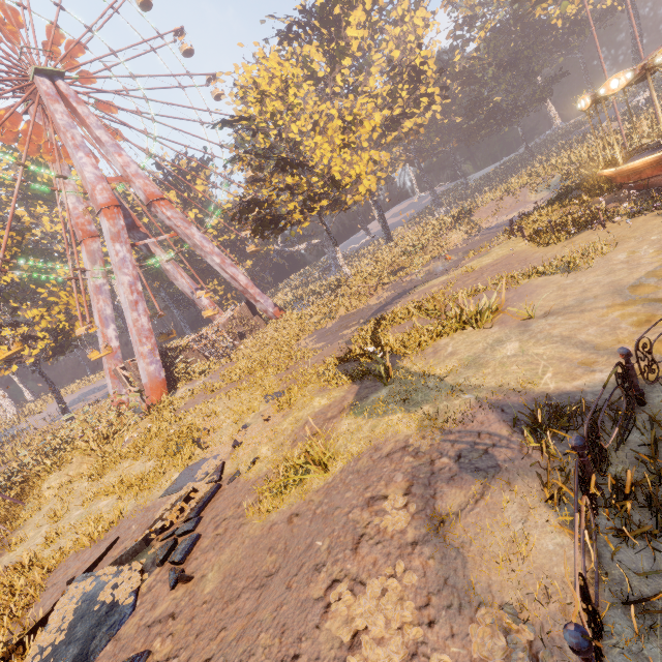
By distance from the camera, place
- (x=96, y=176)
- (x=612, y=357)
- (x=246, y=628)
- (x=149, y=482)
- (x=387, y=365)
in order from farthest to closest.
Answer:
1. (x=96, y=176)
2. (x=149, y=482)
3. (x=387, y=365)
4. (x=612, y=357)
5. (x=246, y=628)

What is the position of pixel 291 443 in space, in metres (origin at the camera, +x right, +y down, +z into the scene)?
(-1.12, 3.15, 9.29)

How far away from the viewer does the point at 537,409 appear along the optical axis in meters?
5.33

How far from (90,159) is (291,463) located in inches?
1224

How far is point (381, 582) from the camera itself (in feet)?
13.3

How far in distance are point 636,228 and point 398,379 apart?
10.1 metres

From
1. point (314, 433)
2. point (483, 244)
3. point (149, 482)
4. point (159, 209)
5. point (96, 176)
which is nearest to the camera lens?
point (314, 433)

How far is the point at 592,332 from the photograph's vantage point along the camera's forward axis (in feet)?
23.3

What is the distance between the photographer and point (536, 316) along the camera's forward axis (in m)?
8.91

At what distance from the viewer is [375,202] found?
146 feet

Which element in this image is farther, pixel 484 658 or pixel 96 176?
pixel 96 176

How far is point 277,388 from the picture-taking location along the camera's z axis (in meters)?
13.9

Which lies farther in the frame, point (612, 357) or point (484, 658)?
point (612, 357)

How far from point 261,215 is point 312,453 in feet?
83.4

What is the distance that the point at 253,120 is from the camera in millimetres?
24750

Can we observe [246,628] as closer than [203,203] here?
Yes

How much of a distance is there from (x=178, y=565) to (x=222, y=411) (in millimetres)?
7690

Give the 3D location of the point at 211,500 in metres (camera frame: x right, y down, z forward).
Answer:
(-3.12, 4.41, 8.63)

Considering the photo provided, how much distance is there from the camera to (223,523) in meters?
7.40

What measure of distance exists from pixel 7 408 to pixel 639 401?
81.3m

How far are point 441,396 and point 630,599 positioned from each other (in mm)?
4587

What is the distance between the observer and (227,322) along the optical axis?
110 ft

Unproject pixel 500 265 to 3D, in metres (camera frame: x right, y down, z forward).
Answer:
(7.76, -3.02, 15.20)
